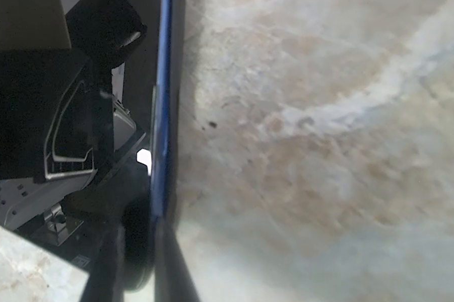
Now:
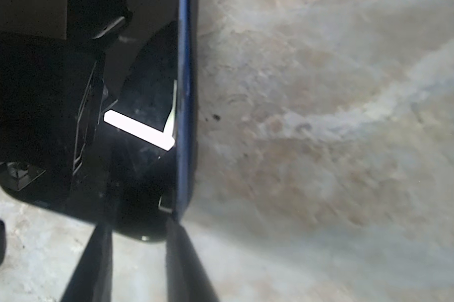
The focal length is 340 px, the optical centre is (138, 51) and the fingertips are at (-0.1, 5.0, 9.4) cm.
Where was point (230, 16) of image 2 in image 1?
[207, 16]
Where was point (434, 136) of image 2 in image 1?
[453, 110]
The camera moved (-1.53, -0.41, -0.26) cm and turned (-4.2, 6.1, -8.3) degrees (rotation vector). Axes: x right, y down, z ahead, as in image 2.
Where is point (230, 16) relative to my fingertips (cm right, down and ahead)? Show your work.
Match in image 1: (207, 16)
Lens distortion: small
With the camera's turn undone = (207, 16) rotated by (4.2, -6.1, 8.3) degrees = (177, -1)
Disparity in x = 177 - 230 = -53 px
Pixels from centre = 177 - 138 = 39 px
Depth = (focal length * move right - pixels from centre * move ahead) / disparity = (340 * (-1.53) - 39 * (-0.26)) / (-53) = (-520.2 - (-10.14)) / (-53) = -510.06 / (-53) = 9.6 cm
Right of the camera = (x - centre x) * depth / focal length = (230 - 138) * 9.6 / 340 = 2.6 cm
Down from the camera = (y - centre y) * depth / focal length = (16 - 51) * 9.6 / 340 = -1.0 cm
Offset = (right, down, depth) - fingertips = (2.6, -1.0, 9.6) - (-0.1, 5.0, 9.4) = (2.7, -6.0, 0.2) cm
Between the fingers? no
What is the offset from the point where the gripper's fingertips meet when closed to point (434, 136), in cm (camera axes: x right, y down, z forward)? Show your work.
Match in image 1: (453, 110)
Lens distortion: small
With the camera's turn undone = (453, 110) rotated by (4.2, -6.1, 8.3) degrees = (379, 119)
Disparity in x = 379 - 434 = -55 px
Pixels from centre = 379 - 138 = 241 px
Depth = (focal length * move right - pixels from centre * move ahead) / disparity = (340 * (-1.53) - 241 * (-0.26)) / (-55) = (-520.2 - (-62.66)) / (-55) = -457.54 / (-55) = 8.3 cm
Right of the camera = (x - centre x) * depth / focal length = (434 - 138) * 8.3 / 340 = 7.2 cm
Down from the camera = (y - centre y) * depth / focal length = (136 - 51) * 8.3 / 340 = 2.1 cm
Offset = (right, down, depth) - fingertips = (7.2, 2.1, 8.3) - (-0.1, 5.0, 9.4) = (7.3, -2.9, -1.1) cm
Between the fingers? no
